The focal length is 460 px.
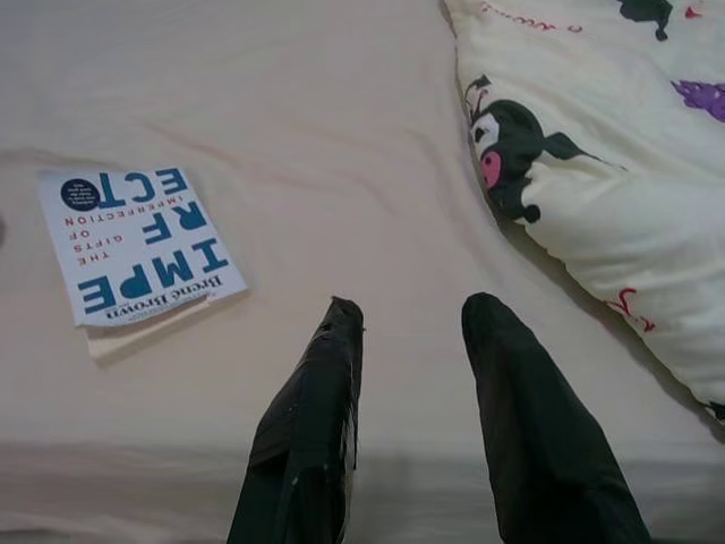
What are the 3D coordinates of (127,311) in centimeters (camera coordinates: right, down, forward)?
(-20.7, 3.2, 40.3)

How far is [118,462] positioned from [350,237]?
11.18 inches

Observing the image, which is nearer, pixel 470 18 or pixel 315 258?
pixel 315 258

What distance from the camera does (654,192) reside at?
346mm

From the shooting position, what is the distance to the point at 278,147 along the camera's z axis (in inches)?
22.29

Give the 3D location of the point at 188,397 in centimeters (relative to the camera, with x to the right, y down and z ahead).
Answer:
(-14.8, 10.2, 38.6)

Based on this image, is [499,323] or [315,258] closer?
[499,323]

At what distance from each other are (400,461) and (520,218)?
0.234 meters

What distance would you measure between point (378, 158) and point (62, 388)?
38.8 centimetres

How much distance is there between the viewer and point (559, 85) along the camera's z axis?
0.527m

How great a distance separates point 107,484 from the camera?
0.398 metres

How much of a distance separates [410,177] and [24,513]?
0.517m

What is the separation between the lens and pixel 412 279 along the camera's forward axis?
44.2 centimetres

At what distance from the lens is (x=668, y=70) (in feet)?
1.812

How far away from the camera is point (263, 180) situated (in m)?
0.532

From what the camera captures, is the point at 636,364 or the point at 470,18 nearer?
the point at 636,364

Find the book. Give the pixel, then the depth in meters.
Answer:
(135, 244), 0.452 meters

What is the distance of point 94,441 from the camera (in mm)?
374
